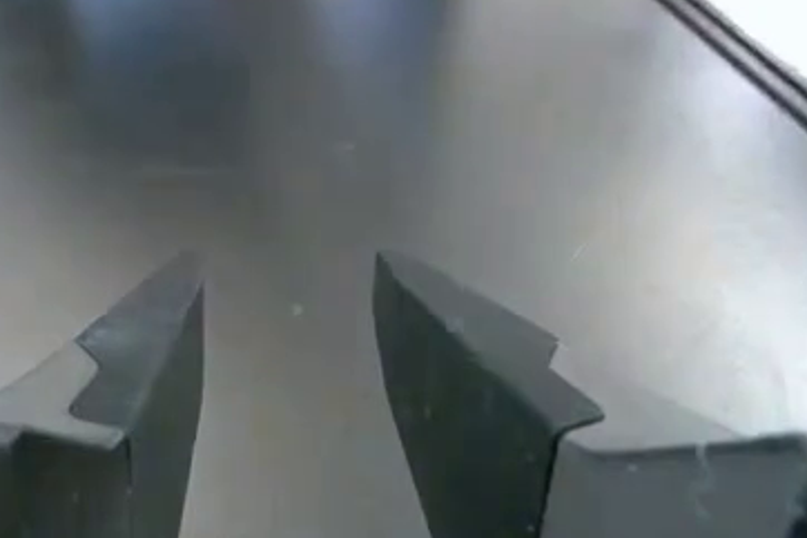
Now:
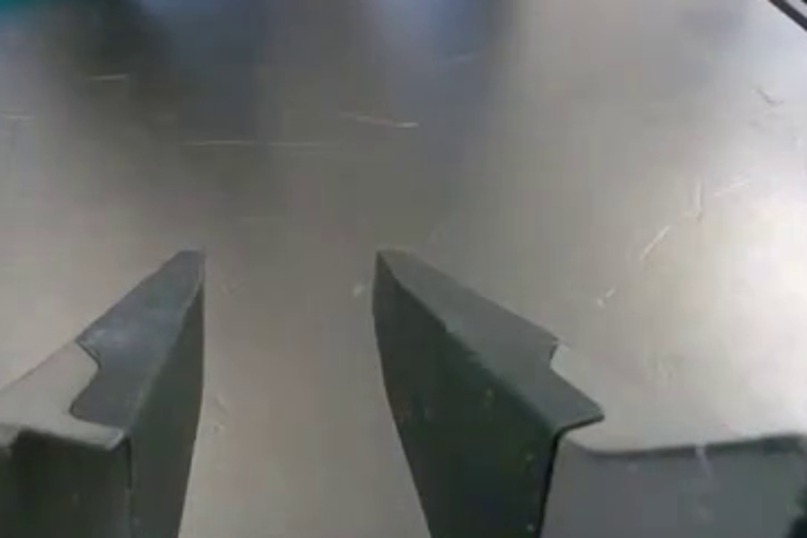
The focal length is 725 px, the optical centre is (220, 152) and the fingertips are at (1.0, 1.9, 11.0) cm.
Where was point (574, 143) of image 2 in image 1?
[509, 159]
